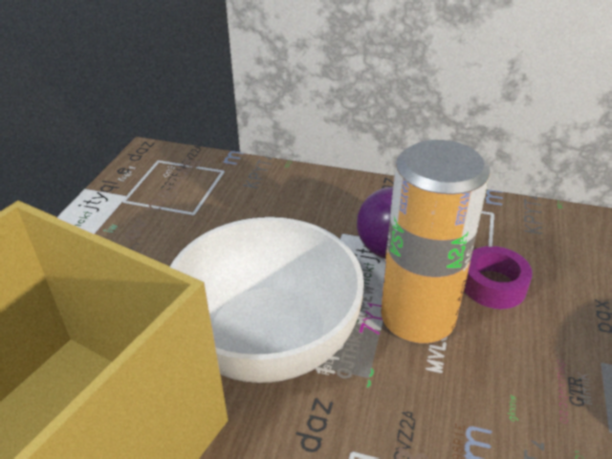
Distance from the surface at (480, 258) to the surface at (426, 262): 11.1 centimeters
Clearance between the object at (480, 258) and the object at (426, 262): 1.9 centimeters
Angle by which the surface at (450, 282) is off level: 90 deg
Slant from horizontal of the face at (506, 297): 90 deg
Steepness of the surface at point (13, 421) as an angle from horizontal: 0 deg
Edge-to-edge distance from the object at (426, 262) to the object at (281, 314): 1.7 centimeters
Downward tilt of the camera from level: 40 deg
